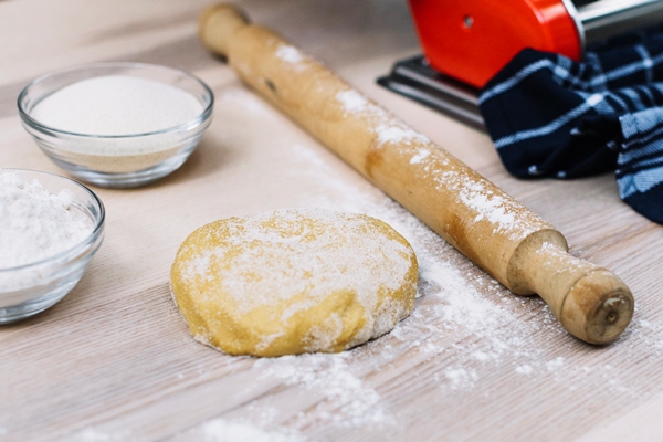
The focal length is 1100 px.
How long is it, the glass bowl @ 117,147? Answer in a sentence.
End to end, the glass bowl @ 117,147 spans about 11.0 centimeters.
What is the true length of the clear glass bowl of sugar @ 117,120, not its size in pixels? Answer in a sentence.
The overall length of the clear glass bowl of sugar @ 117,120 works out to 11.6 centimeters.
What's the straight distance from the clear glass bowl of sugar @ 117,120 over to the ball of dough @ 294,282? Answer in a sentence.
In the real scene, the clear glass bowl of sugar @ 117,120 and the ball of dough @ 294,282 are separated by 18.3 centimeters, point to point.
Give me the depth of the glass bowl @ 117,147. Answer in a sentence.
The distance from the camera to the glass bowl @ 117,147 is 65.9 centimeters.
